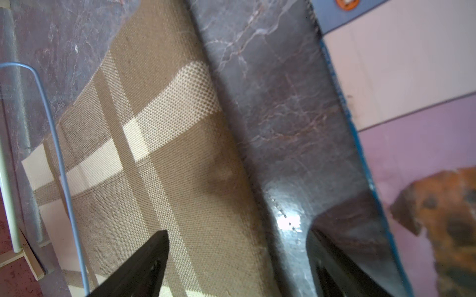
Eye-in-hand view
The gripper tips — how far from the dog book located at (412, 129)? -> approximately 9.3 centimeters
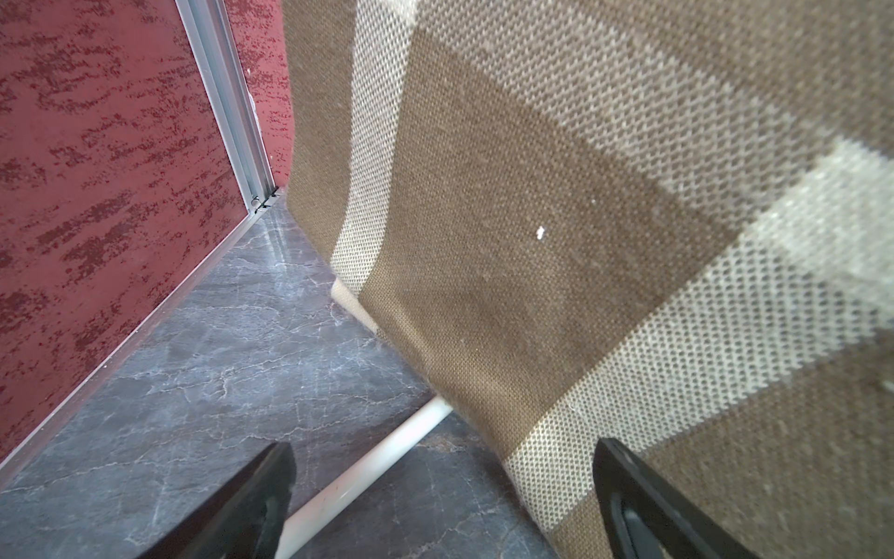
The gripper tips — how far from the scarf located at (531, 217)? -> approximately 7.6 centimeters
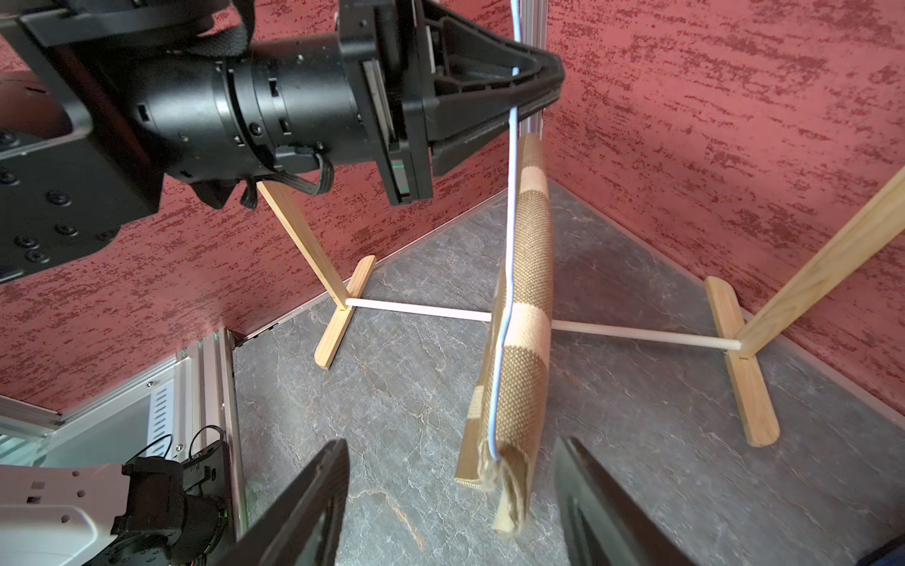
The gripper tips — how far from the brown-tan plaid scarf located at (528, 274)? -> approximately 13.3 centimeters
